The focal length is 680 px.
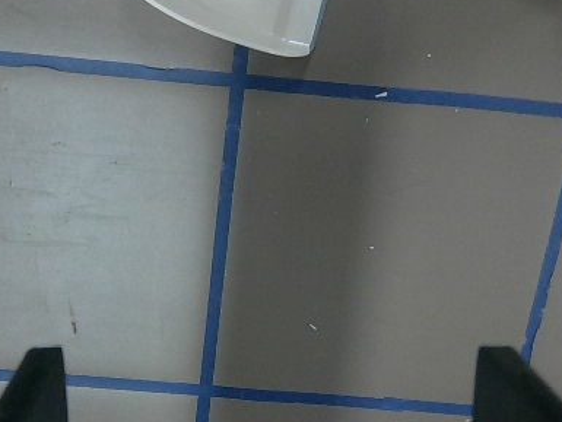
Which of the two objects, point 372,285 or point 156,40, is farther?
point 372,285

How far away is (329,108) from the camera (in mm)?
463

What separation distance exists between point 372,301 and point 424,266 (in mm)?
45

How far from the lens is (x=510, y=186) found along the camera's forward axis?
491 millimetres

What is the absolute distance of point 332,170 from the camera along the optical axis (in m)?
0.476

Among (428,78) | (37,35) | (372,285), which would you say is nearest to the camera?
(37,35)

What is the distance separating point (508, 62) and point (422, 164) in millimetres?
87

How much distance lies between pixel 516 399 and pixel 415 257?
0.376m

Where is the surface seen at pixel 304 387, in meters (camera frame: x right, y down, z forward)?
(0.017, 0.134, 0.526)

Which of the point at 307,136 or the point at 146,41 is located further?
the point at 307,136

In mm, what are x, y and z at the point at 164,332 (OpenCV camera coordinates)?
(-86, 89, 501)

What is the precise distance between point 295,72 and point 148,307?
0.199 meters

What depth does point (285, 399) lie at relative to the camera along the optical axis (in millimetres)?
528

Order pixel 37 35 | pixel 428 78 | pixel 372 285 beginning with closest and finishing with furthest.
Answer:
pixel 37 35
pixel 428 78
pixel 372 285

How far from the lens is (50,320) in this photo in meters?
0.491

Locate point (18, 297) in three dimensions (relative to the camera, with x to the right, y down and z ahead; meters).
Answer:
(-0.190, 0.063, 0.483)

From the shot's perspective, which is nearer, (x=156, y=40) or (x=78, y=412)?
(x=156, y=40)

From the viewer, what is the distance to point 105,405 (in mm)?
515

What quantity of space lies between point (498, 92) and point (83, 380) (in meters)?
0.362

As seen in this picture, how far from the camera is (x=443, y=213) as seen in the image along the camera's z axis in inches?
19.41

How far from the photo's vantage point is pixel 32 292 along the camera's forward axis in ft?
1.584

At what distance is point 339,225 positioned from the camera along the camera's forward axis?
0.488m

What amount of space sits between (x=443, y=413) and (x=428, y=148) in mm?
211
